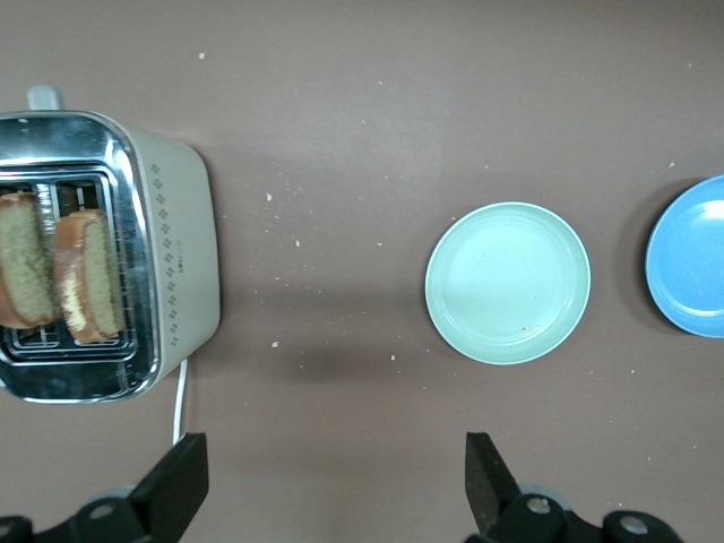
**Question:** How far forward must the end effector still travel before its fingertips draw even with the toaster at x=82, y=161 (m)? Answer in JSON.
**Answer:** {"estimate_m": 0.193}

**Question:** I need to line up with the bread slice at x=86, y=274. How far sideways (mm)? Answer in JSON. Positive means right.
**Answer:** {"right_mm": -197}

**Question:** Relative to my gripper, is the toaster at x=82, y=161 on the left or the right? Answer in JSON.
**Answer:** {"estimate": "left"}

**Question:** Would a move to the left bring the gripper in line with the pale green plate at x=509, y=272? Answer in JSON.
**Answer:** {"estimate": false}

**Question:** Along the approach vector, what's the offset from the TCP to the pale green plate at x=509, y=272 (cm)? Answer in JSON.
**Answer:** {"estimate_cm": 37.7}

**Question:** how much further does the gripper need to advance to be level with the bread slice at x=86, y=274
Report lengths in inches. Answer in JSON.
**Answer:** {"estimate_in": 6.4}

